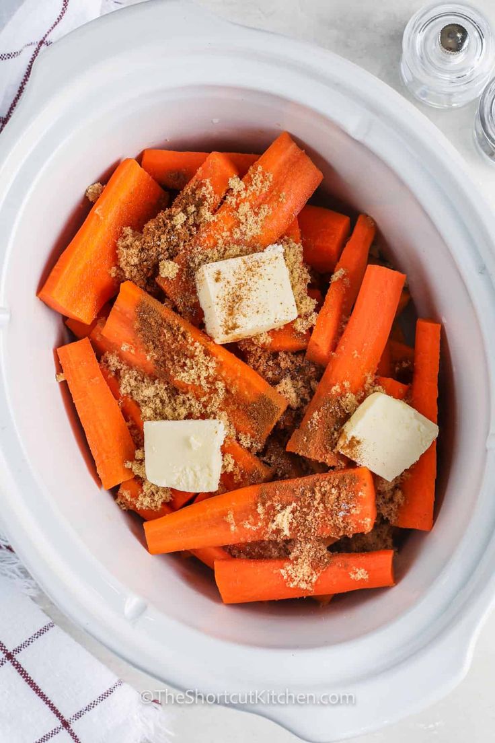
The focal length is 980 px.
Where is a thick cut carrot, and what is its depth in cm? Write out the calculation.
Location: (272, 512)
Endpoints: (147, 534), (374, 494)
Apparent size = √((374 − 147)² + (534 − 494)²) = 230 px
True size ≈ 10.4 cm
Distance from the camera = focal length × true size ÷ apparent size = 980 × 10.4 ÷ 230 = 44.3 cm
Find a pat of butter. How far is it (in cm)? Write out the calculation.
Location: (245, 295)
Endpoints: (204, 313), (288, 276)
Apparent size = √((288 − 204)² + (313 − 276)²) = 92 px
True size ≈ 4.2 cm
Distance from the camera = focal length × true size ÷ apparent size = 980 × 4.2 ÷ 92 = 44.7 cm
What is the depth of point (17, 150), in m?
0.424
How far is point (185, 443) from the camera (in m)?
0.436
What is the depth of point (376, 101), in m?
0.425
